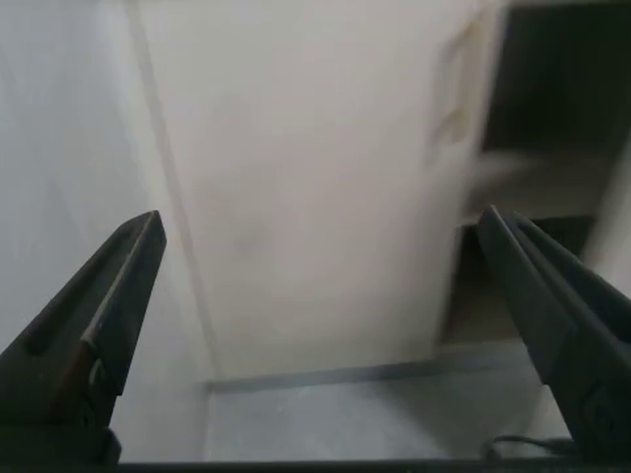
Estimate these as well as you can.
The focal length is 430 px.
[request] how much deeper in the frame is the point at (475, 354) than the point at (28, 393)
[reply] The point at (475, 354) sits 818 millimeters further back.
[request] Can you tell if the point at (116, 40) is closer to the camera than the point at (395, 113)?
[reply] yes
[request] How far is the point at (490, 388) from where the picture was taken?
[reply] Looks like 838 millimeters.
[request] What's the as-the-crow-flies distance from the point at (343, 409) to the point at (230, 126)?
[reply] It comes to 561 millimeters.
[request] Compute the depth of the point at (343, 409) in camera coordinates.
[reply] The depth is 800 millimeters.
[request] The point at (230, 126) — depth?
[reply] I'd estimate 514 millimeters.
